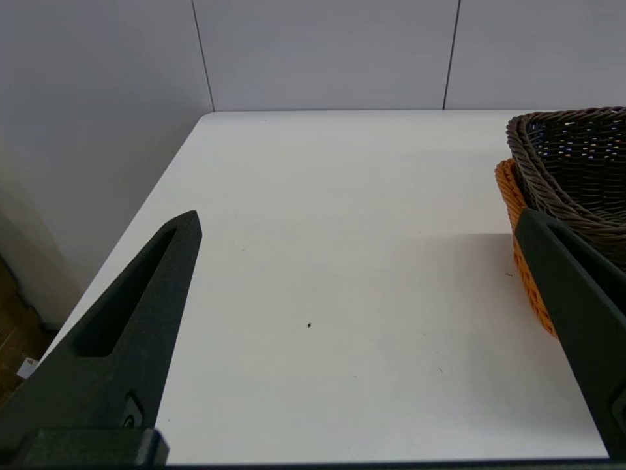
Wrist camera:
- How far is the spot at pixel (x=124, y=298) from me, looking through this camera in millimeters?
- The z-distance from the camera to the spot at pixel (x=124, y=298) is 90 millimeters.
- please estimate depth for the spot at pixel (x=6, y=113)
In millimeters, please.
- The camera sees the spot at pixel (x=6, y=113) at a depth of 759 millimeters.
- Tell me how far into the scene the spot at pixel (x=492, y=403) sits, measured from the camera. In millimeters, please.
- The depth of the spot at pixel (x=492, y=403) is 301 millimeters.
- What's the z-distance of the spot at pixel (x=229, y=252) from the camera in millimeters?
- The z-distance from the camera to the spot at pixel (x=229, y=252) is 446 millimeters.
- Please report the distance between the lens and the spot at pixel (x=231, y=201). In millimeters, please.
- As far as I can tell, the spot at pixel (x=231, y=201) is 519 millimeters from the camera.
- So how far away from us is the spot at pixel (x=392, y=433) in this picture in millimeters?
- The camera is separated from the spot at pixel (x=392, y=433) by 288 millimeters.
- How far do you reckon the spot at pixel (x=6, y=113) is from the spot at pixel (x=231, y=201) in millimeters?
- The 3D distance between the spot at pixel (x=6, y=113) and the spot at pixel (x=231, y=201) comes to 527 millimeters.
